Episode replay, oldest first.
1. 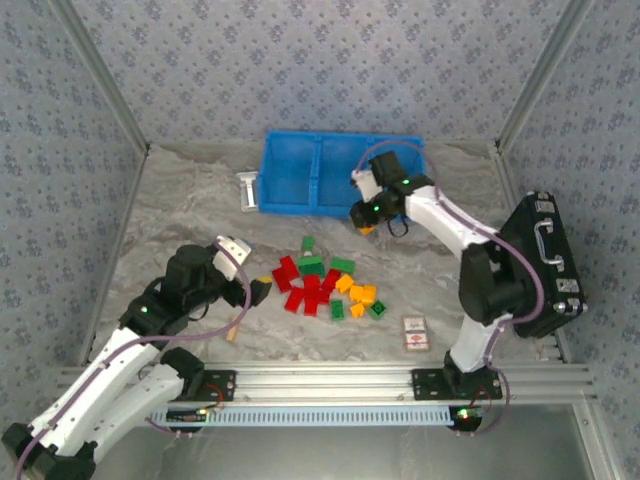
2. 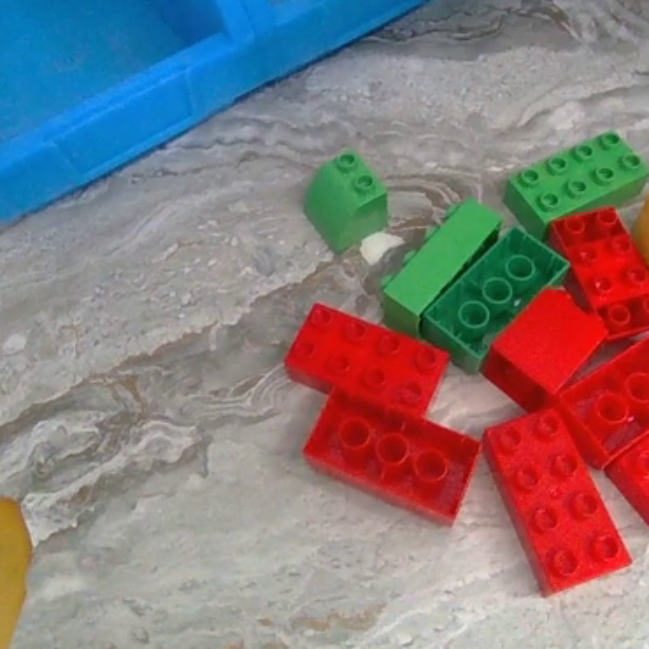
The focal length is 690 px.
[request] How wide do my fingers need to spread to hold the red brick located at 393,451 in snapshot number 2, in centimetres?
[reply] 3.3 centimeters
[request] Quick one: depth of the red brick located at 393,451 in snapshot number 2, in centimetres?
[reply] 27.4 centimeters
